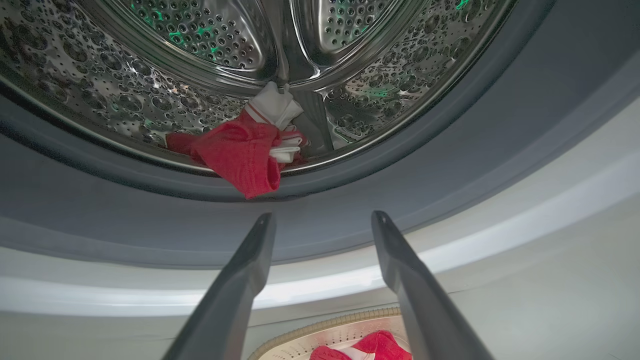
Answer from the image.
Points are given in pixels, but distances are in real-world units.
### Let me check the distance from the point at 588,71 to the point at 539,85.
around 1.8 cm

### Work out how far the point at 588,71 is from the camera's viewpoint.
around 8.5 cm

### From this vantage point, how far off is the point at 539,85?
around 10.2 cm

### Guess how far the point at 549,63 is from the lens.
around 9.8 cm

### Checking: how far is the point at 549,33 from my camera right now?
around 9.6 cm

